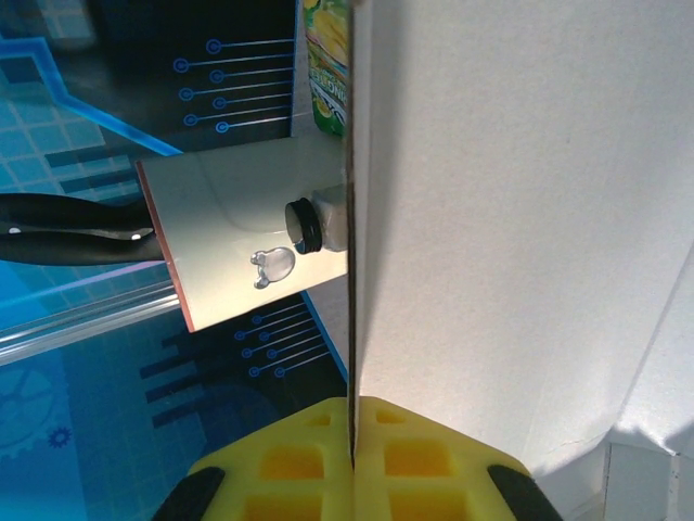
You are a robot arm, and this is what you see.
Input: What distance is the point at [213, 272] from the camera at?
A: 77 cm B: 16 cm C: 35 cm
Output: C: 35 cm
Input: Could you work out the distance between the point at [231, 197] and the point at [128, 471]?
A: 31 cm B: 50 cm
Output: B: 50 cm
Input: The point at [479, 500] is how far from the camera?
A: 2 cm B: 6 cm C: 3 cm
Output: B: 6 cm
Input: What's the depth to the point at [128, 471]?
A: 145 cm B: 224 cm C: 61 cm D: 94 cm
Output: C: 61 cm
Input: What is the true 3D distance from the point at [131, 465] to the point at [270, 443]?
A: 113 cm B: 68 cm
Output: B: 68 cm
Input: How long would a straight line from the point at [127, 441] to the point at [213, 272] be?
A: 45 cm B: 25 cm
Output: A: 45 cm
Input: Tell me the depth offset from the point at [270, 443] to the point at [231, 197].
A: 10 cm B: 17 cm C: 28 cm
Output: C: 28 cm
